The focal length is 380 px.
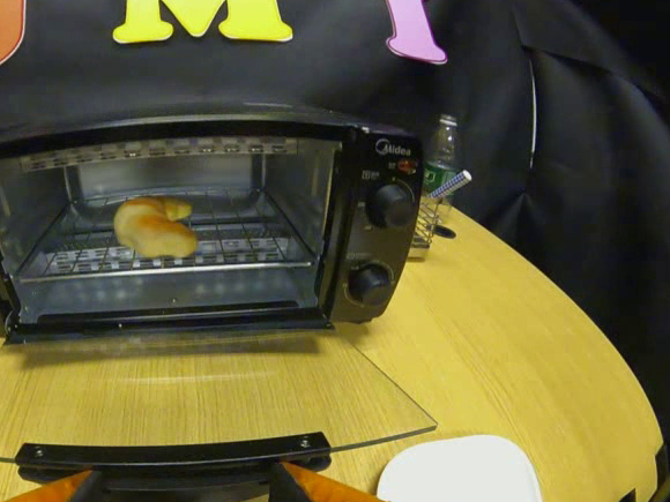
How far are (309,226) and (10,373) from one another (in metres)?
0.270

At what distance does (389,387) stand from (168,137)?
9.53 inches

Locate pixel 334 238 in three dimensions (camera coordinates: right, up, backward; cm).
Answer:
(0.0, 1.0, -25.3)

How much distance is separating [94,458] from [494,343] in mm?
354

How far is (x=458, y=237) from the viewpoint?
23.13 inches

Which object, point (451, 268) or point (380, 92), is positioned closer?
point (451, 268)

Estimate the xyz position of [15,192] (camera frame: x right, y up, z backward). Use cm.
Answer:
(-23.5, 6.7, -20.5)

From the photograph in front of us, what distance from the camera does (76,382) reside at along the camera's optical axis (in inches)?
7.70

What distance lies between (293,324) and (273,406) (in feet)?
0.241

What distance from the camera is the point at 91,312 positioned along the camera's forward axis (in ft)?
0.742

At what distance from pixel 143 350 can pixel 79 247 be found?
13.4 cm

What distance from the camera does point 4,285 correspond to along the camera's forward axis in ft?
0.597

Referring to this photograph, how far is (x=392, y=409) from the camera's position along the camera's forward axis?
24.1 cm

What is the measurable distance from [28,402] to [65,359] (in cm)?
5.2

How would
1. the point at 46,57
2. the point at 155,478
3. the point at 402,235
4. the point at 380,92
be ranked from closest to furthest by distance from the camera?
1. the point at 155,478
2. the point at 402,235
3. the point at 46,57
4. the point at 380,92

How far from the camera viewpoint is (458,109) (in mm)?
804

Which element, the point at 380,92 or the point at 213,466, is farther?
the point at 380,92

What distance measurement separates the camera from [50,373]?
194mm

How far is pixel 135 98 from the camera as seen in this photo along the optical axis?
53.3 cm

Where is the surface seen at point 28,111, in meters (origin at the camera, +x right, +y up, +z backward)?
(-0.485, 0.322, -0.443)

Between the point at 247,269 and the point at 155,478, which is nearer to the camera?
the point at 155,478

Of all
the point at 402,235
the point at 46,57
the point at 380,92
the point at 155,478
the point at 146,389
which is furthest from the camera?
the point at 380,92

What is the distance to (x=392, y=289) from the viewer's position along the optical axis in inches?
10.99
